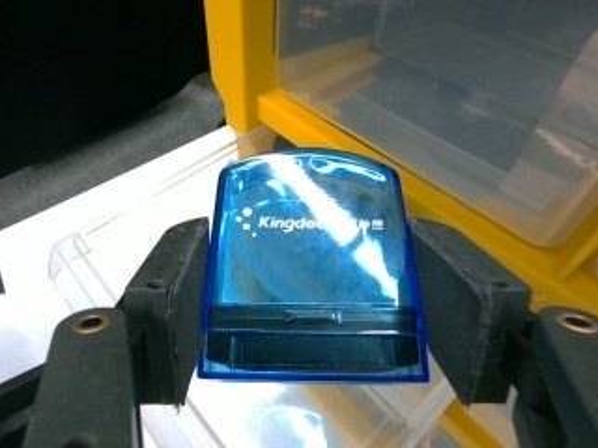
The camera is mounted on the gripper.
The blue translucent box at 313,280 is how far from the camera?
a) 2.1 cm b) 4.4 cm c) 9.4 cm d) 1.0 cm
c

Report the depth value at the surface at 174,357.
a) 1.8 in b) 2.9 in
b

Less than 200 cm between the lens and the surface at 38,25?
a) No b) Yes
b

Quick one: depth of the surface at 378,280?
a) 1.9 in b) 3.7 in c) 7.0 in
b

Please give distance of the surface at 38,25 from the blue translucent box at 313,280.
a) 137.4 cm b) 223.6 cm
a

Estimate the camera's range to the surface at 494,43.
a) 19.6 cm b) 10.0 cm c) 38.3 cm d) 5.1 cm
b

